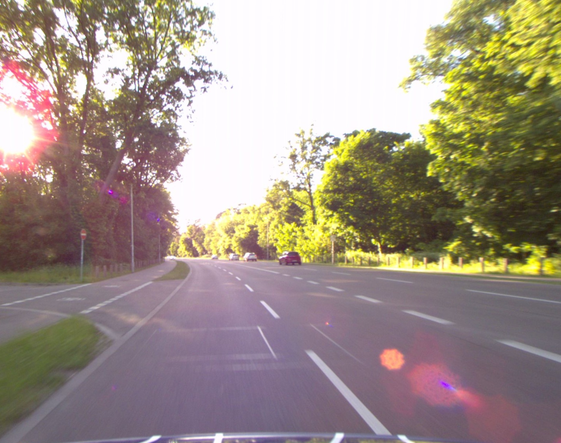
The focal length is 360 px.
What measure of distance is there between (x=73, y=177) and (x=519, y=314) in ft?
89.4

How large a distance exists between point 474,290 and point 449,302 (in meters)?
3.16

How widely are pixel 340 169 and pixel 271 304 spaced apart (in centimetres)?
2524

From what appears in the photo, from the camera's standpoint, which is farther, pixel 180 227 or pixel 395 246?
pixel 180 227

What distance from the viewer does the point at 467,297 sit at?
11.7 meters

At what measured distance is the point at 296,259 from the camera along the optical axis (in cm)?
3671

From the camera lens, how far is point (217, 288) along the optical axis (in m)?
16.6

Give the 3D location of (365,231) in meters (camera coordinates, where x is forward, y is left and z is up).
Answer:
(34.98, -7.44, -1.06)

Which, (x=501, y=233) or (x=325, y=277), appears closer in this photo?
(x=325, y=277)

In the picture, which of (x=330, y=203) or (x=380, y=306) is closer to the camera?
(x=380, y=306)

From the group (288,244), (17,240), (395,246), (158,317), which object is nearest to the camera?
(158,317)

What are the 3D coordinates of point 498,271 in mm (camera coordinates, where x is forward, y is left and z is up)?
(22098, -11771, -2926)

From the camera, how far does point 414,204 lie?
36.9 meters

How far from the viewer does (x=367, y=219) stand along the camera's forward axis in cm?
3407

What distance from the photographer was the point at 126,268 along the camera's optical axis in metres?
32.0

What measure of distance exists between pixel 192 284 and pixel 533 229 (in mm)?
19698

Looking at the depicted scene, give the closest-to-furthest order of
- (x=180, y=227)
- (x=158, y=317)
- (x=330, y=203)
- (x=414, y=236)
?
(x=158, y=317), (x=330, y=203), (x=414, y=236), (x=180, y=227)

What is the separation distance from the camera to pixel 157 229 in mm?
49063

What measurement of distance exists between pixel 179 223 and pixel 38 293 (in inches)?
2553

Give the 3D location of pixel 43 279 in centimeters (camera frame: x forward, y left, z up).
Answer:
(1862, 1397, -330)

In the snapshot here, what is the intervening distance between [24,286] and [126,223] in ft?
66.8

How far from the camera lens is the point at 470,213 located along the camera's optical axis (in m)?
25.2

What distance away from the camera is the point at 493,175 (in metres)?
23.0
